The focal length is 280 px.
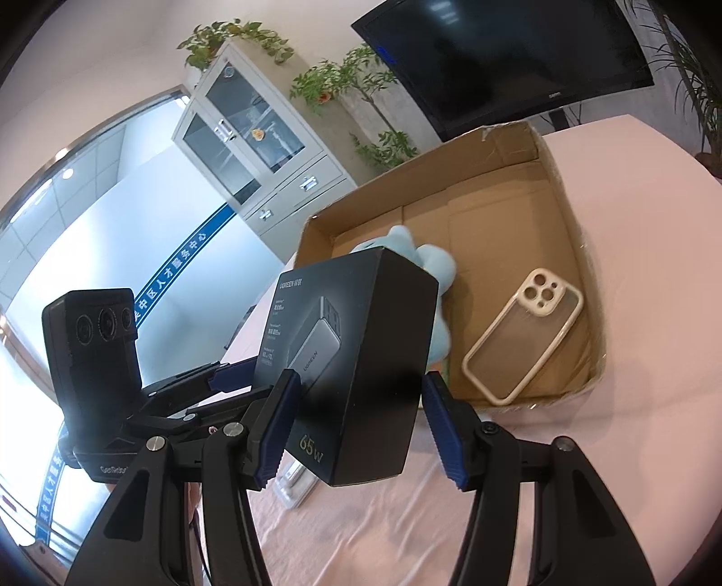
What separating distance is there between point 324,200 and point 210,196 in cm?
81.9

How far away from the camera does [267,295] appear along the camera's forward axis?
97.6 cm

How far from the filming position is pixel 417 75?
81.4 centimetres

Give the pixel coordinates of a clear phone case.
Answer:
[523,334]

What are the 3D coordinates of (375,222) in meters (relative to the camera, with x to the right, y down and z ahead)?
(0.030, -0.134, 0.486)

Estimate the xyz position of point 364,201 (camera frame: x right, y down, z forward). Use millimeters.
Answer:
(11, -165, 461)

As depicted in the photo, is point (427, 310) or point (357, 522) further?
point (357, 522)

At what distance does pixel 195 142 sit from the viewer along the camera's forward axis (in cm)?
127.6

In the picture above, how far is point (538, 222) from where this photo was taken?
27.9 cm

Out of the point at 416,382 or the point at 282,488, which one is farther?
the point at 282,488

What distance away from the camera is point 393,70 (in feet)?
2.70

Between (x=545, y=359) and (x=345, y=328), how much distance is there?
22.4cm

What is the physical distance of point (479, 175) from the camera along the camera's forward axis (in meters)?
0.36

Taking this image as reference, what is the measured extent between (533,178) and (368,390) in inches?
14.17

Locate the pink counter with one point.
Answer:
[631,451]

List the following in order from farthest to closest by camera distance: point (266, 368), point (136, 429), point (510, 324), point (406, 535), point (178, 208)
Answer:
point (178, 208) → point (510, 324) → point (406, 535) → point (266, 368) → point (136, 429)

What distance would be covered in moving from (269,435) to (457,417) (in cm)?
6.0

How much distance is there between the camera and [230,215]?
63.69 inches

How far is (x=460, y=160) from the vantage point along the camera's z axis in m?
0.35
